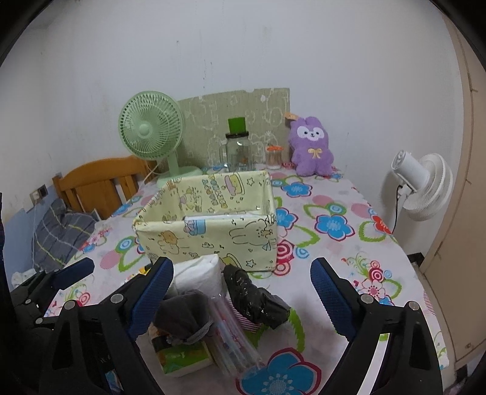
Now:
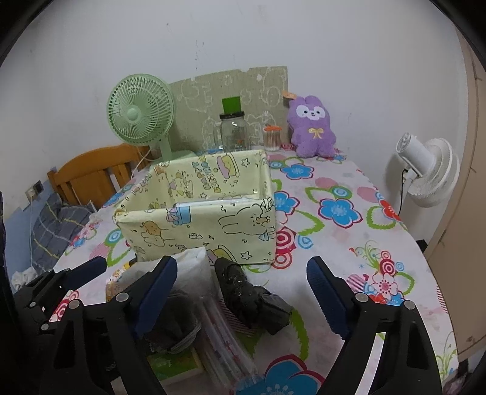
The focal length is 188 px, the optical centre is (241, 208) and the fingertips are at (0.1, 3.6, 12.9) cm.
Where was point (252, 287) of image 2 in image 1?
[256, 289]
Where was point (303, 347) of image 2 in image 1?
[300, 341]
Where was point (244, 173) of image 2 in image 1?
[248, 191]
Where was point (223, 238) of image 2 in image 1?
[232, 247]
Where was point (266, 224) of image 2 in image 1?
[269, 236]
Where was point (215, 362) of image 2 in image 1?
[224, 353]
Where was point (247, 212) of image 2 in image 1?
[254, 225]
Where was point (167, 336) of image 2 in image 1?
[184, 329]
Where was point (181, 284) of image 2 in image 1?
[197, 285]
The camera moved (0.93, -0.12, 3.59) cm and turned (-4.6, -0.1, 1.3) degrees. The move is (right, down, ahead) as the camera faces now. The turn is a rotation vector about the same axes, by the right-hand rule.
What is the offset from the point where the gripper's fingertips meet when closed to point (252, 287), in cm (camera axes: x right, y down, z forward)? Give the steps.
Match in image 1: (256, 289)
Lens distortion: too large to triangulate
Depth ≈ 16.2 cm
Right of the camera ≈ 1.0 cm
Down from the camera ≈ 7.4 cm
From the fingertips = (right, down, depth) - fingertips = (1.0, 7.4, 16.2) - (0.1, 3.6, 12.9) = (0.9, 3.8, 3.3) cm
If I closed now, would that point be between the fingertips? no
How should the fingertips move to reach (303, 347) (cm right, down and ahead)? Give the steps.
Match in image 1: (300, 341)
Lens distortion: noticeable, but triangulation still works here
Corrected for the turn = (300, 341) rotated by (4.6, 0.1, -1.3) degrees = (300, 318)
Shift in y = 318 - 347 = -29 px
Pixels from centre = 318 - 208 = 110 px
Depth = (focal length * move down - pixels from centre * move ahead) / shift = (188 * (-0.12) - 110 * 3.59) / (-29) = (-22.56 - 394.9) / (-29) = -417.46 / (-29) = 14.4 cm
Right of the camera ≈ 6.3 cm
Down from the camera ≈ 14.2 cm
From the fingertips = (right, down, depth) - fingertips = (6.3, 14.2, 14.4) - (0.1, 3.6, 12.9) = (6.2, 10.6, 1.5) cm
If I closed now, would that point be between the fingertips? no
